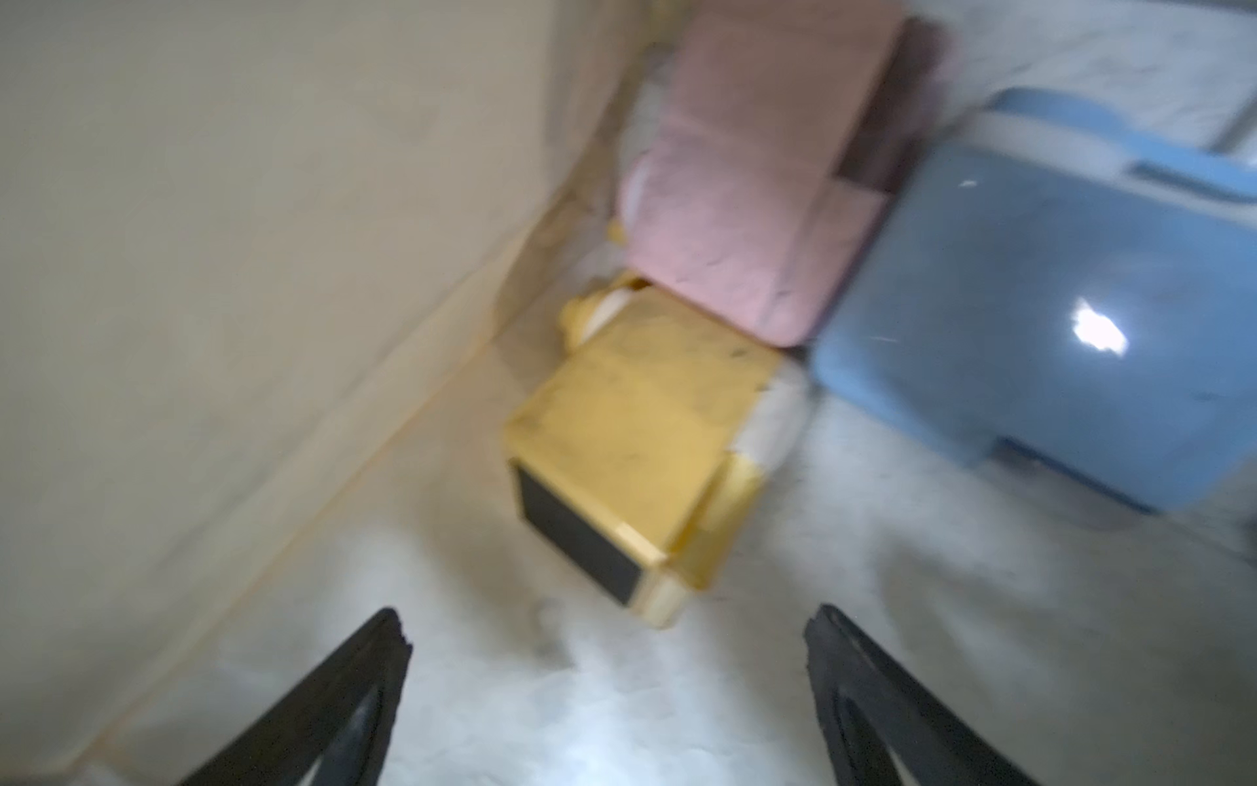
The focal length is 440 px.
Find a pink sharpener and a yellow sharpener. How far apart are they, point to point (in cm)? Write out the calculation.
Pink sharpener: pixel (741, 198), depth ≈ 13.5 cm
Yellow sharpener: pixel (626, 437), depth ≈ 13.0 cm
Offset across the image ≈ 7.7 cm
Depth offset = 13.5 - 13.0 = 0.5 cm
Total distance = √(offset across the image² + depth offset²) = √(7.7² + 0.5²) = 7.7 cm
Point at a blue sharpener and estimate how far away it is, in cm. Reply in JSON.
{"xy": [1032, 325], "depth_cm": 10.9}
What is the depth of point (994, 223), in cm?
10.9
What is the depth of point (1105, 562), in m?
0.127
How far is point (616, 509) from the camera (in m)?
0.119
